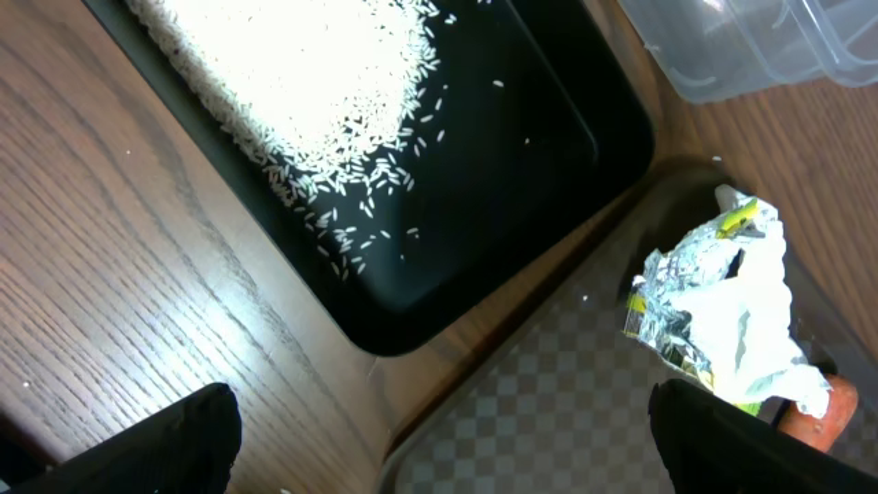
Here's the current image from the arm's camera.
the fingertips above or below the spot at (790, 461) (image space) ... above
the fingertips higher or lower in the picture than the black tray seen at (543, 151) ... lower
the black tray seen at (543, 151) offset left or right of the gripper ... right by 0.059 m
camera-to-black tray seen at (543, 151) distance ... 0.257 m
